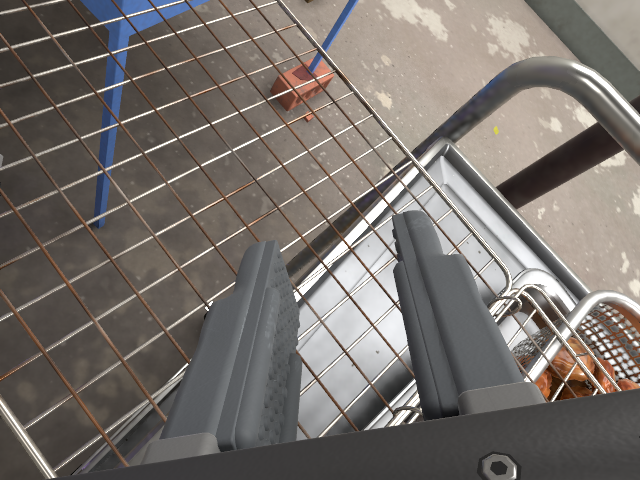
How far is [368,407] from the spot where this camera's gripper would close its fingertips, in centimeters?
20.5

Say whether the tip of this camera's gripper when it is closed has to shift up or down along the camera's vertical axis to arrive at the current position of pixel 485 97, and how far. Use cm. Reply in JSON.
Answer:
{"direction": "up", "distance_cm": 12.2}

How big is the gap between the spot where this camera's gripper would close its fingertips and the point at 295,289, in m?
0.088

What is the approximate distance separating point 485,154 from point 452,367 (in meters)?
1.905

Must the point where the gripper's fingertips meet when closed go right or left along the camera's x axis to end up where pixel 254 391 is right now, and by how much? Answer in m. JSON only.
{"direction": "left", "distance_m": 0.020}

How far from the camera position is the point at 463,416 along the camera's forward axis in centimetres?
6.4

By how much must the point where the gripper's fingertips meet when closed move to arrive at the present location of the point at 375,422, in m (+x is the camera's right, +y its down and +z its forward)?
(0.026, 0.101, 0.140)

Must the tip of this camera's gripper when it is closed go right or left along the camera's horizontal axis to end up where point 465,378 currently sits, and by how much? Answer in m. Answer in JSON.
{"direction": "right", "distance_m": 0.017}

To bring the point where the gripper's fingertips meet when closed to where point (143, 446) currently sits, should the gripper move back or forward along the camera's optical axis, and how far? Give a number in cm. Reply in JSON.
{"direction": "forward", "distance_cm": 10.2}

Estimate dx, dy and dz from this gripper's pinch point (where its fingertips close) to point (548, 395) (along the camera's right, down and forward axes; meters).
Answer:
(0.155, 0.102, 0.196)

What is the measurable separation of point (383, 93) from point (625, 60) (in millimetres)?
1380

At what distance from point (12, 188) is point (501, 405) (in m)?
1.268

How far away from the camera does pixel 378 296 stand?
0.364 metres

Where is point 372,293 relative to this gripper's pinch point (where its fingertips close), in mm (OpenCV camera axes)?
(32, 31, 210)

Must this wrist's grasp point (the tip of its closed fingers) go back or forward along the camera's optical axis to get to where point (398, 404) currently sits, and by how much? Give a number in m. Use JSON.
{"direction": "forward", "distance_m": 0.152}

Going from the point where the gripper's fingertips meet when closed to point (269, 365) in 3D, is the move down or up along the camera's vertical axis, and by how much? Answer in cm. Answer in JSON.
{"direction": "down", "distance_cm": 1.8}

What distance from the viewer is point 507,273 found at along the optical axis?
29.6cm

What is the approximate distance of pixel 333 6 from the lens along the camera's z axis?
180.4 cm

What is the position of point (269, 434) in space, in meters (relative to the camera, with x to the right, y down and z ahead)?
(-0.011, 0.041, 0.103)

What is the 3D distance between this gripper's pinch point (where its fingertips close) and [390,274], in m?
0.229
